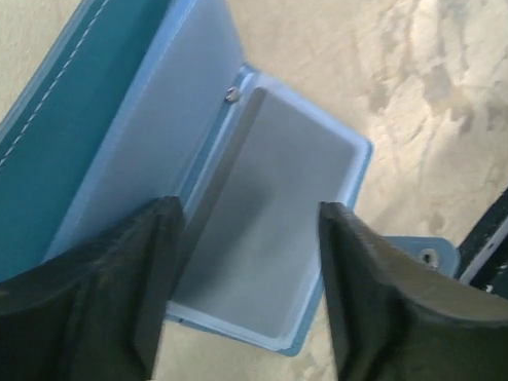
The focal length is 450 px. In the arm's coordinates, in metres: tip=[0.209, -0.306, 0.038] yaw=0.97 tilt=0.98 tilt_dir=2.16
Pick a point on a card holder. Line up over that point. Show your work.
Card holder: pixel (208, 137)
Going straight down, the gripper lands at: (221, 203)
Error right in the picture: about -0.005 m
Error up in the picture: about 0.025 m
Picture right, in the arm's axes = (cos(yaw), sin(yaw)) = (cos(0.97), sin(0.97)) = (0.565, 0.825)
Picture up, in the arm's axes = (-sin(yaw), cos(yaw)) = (-0.825, 0.565)
Move = error right * picture right + error up * picture up = -0.005 * (0.565, 0.825) + 0.025 * (-0.825, 0.565) = (-0.023, 0.010) m
Goal = tip + move = (0.209, -0.306) + (-0.023, 0.010) = (0.186, -0.296) m
Distance to move = sqrt((-0.023)^2 + 0.010^2) = 0.025 m
Lined up already (within 0.02 m)? 0.025 >= 0.02, so no
